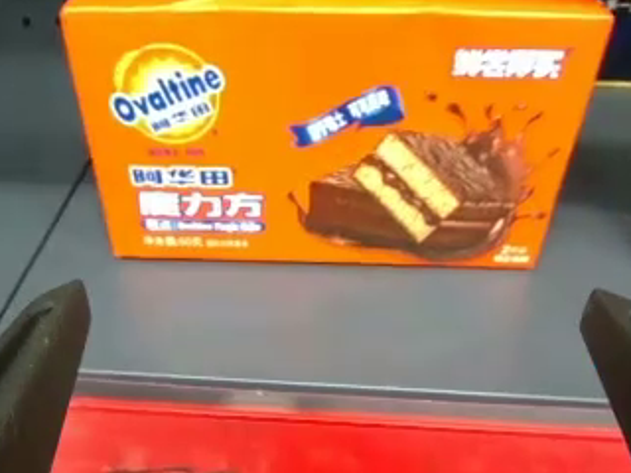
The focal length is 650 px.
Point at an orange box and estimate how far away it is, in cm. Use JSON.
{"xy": [334, 115], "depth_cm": 22.1}
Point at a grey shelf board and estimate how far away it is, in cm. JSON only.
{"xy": [361, 328], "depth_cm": 24.0}
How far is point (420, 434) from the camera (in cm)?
21.3
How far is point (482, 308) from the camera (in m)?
0.248
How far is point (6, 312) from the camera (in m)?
0.252
